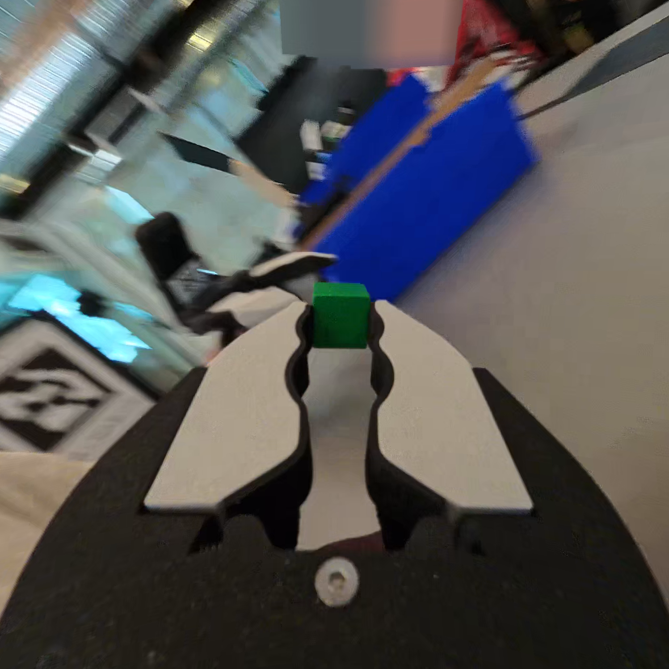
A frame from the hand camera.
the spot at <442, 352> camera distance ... 9.9 cm.
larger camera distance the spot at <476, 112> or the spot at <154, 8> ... The spot at <154, 8>.
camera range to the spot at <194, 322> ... 31.7 cm.
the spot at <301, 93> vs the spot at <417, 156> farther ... The spot at <301, 93>.
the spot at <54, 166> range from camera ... 369.8 cm.
